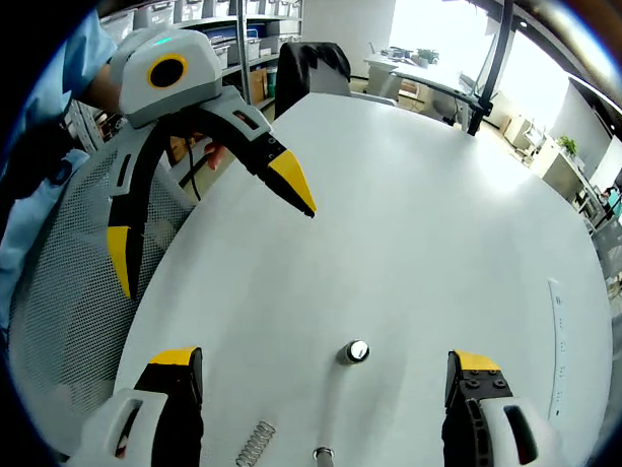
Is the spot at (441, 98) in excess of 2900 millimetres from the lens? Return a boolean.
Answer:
false
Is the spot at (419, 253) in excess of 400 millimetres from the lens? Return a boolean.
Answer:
false
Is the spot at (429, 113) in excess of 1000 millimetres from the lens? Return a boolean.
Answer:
true
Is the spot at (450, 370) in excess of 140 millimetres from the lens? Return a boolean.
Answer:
false
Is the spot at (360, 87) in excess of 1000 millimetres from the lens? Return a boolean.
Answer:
true
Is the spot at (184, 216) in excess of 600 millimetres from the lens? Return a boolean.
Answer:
false
